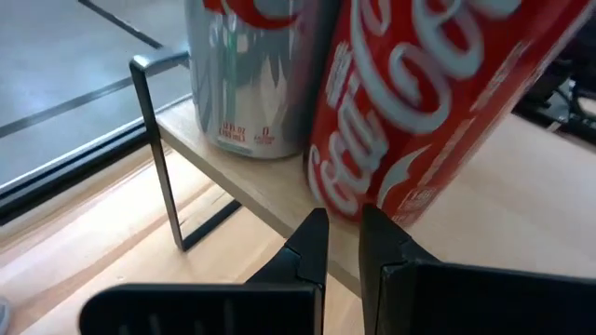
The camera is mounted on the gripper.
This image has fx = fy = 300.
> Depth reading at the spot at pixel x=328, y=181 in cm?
12.3 cm
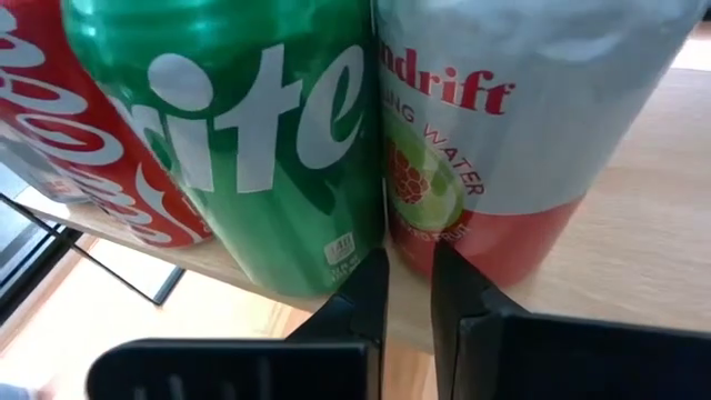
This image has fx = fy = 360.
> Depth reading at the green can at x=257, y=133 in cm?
7.4 cm
